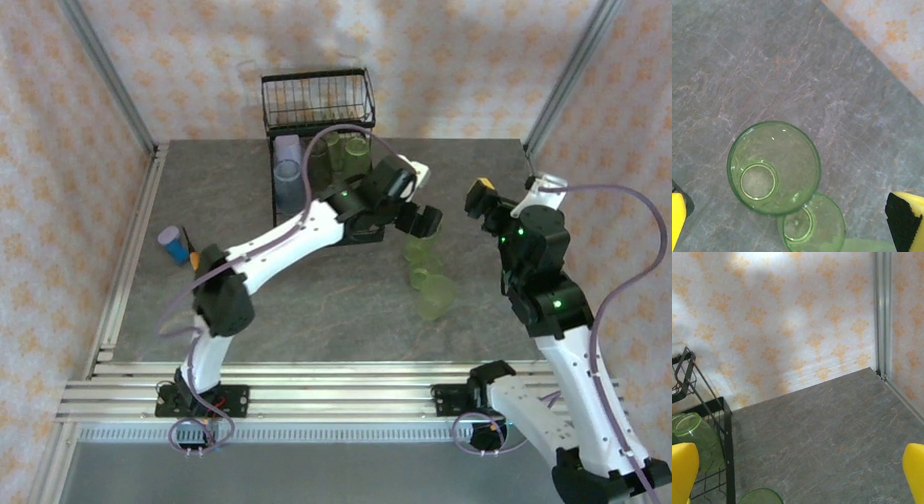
Q1. Determine the left-right offset of the green cup at <773, 167> from the fingertips. Use mm. No need to be exact. Just the number. Use signs: + is right.
A1. -16

Q2. How far forward of the tool tip is the green cup at <773, 167>, along the tool axis (mm)? No need to be exact. Just the number.
A2. 188

